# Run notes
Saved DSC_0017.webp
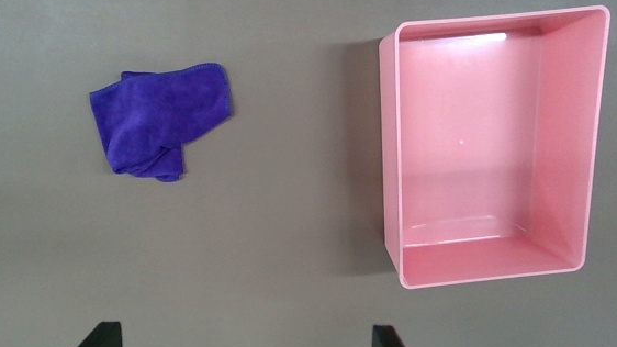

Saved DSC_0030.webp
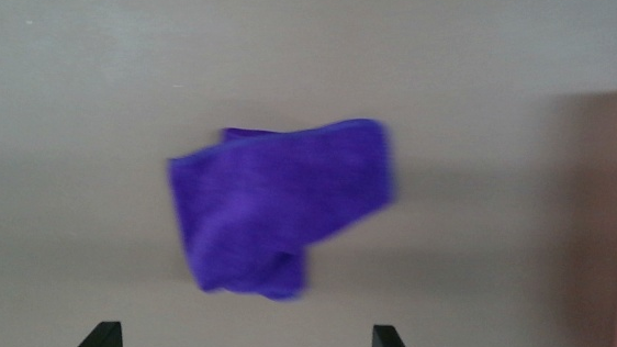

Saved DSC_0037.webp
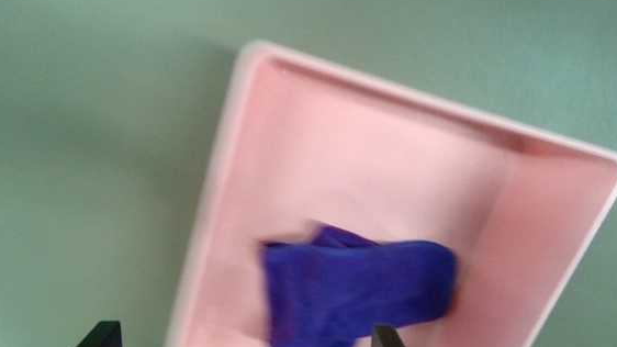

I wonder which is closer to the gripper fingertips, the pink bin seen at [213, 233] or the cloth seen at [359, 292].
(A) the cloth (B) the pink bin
(B) the pink bin
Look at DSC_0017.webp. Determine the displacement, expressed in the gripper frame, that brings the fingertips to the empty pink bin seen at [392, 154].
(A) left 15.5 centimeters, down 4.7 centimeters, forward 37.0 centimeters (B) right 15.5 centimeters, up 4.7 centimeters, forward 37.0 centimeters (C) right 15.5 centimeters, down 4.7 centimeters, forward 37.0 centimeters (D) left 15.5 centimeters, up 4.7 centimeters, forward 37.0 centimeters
(B) right 15.5 centimeters, up 4.7 centimeters, forward 37.0 centimeters
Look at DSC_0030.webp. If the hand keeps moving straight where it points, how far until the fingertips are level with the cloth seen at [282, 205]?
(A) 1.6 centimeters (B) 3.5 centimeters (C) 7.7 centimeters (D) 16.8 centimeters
(D) 16.8 centimeters
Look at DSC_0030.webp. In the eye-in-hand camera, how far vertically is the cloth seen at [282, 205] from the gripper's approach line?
Up 1.9 centimeters.
